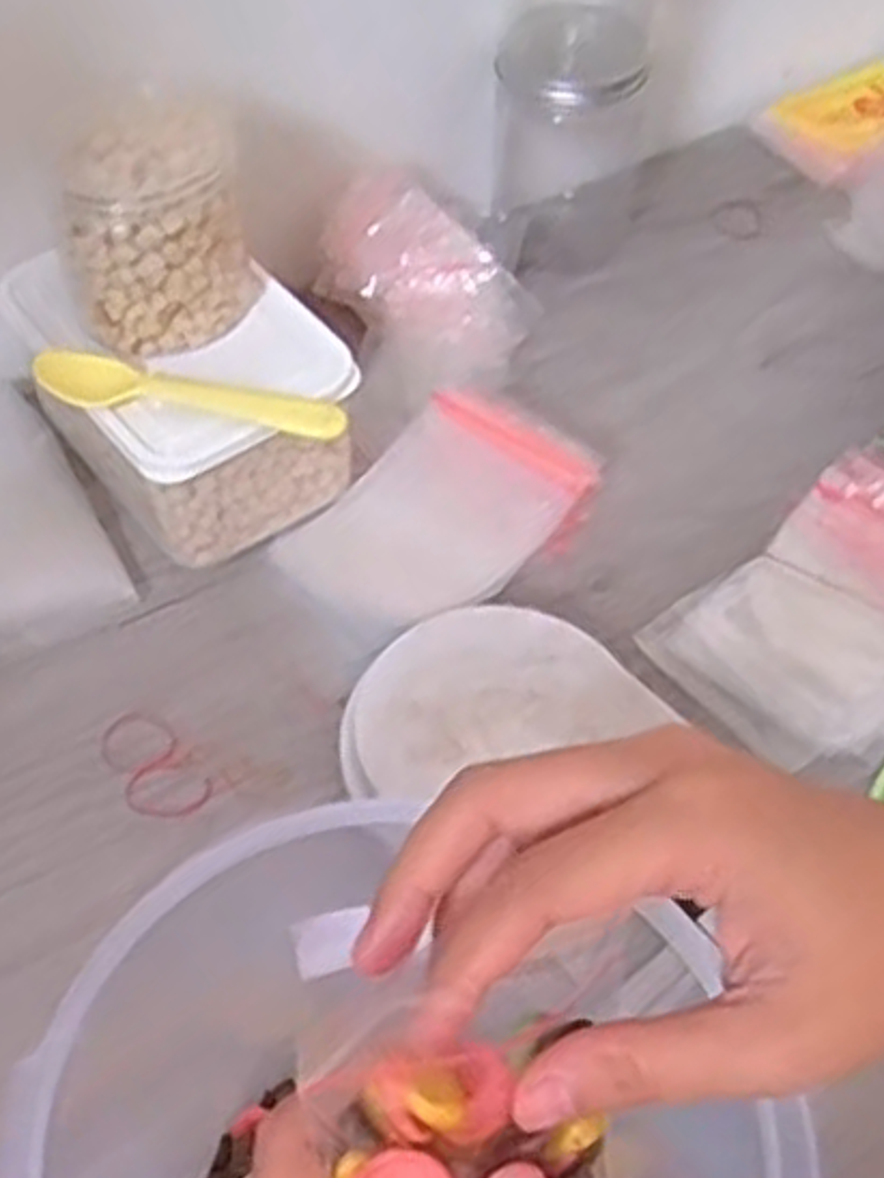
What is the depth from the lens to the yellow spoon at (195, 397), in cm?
63.6
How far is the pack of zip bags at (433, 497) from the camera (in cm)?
68.5
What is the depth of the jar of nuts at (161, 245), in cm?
64.4
